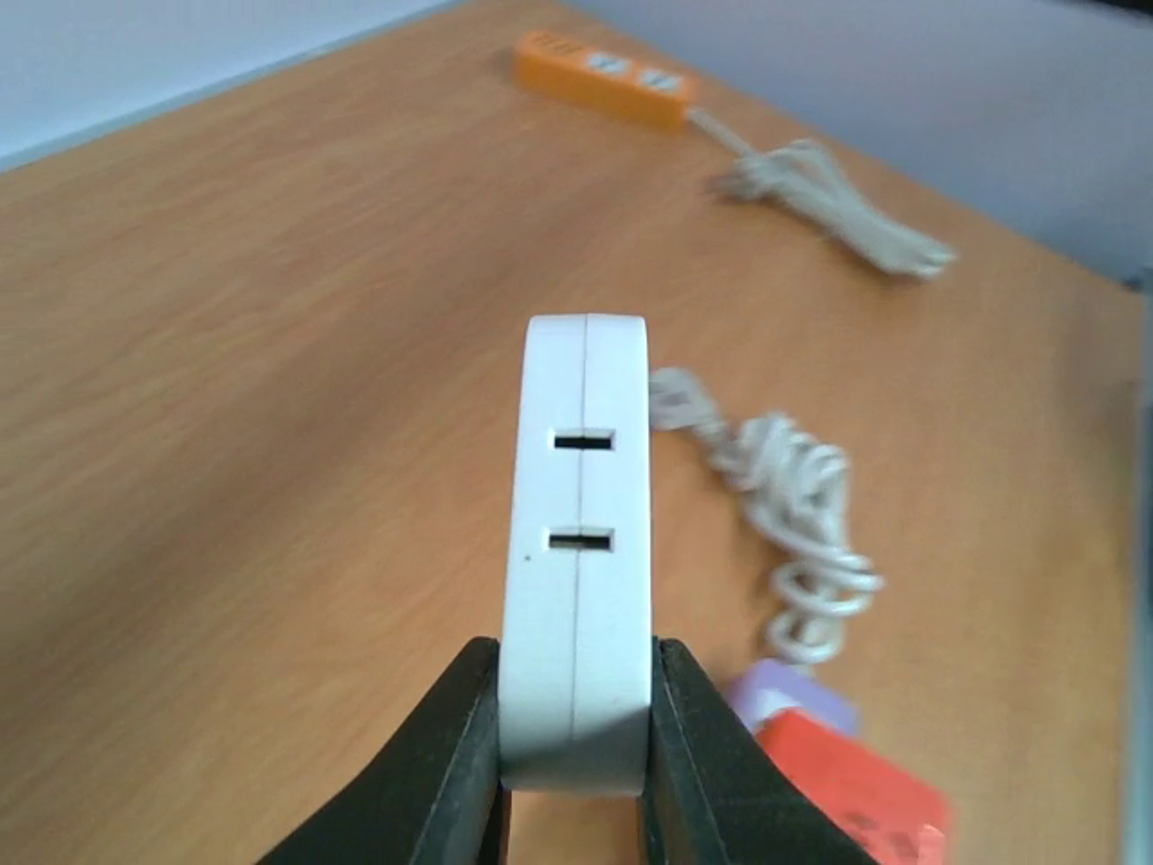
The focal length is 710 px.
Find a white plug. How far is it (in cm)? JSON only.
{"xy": [573, 685], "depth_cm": 7.5}
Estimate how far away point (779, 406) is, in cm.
44.5
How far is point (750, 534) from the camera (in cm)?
37.9
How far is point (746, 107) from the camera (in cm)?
70.0
